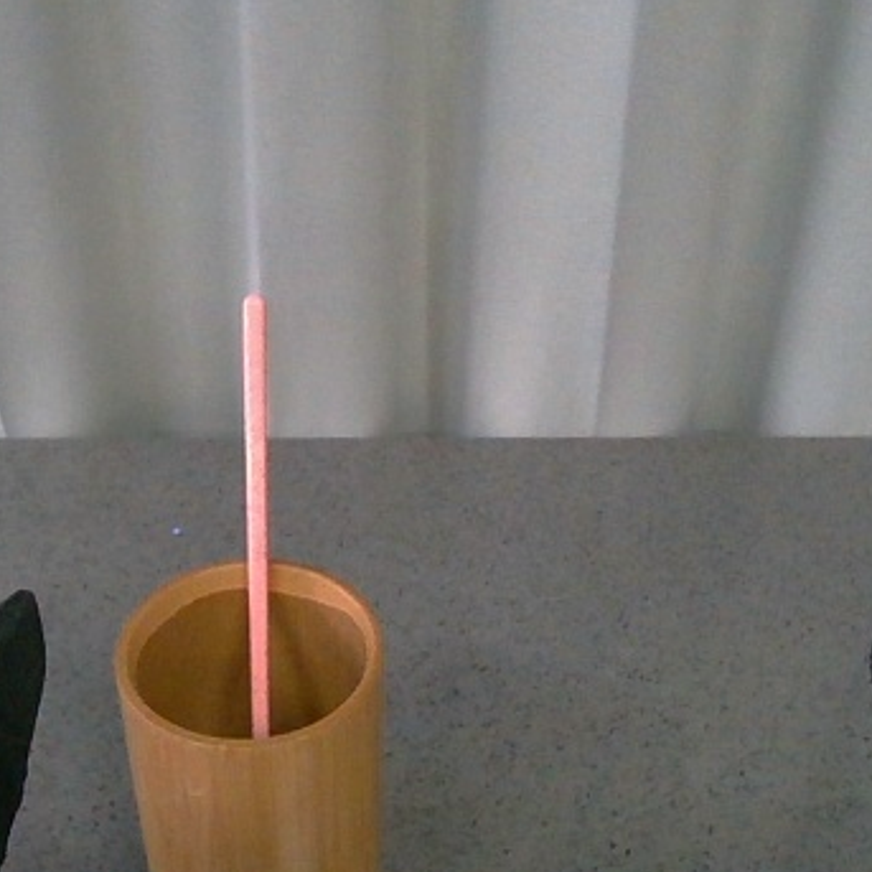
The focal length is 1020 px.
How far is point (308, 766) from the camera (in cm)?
28.8
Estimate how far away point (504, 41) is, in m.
0.541
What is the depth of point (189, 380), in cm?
67.7
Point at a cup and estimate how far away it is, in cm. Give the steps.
Pixel: (260, 827)
Edge pixels: (133, 776), (380, 776)
Apparent size = 380 - 133 = 247 px
Actual size ≈ 7.5 cm
Depth = focal length × actual size / apparent size = 1020 × 7.5 / 247 = 31.0 cm
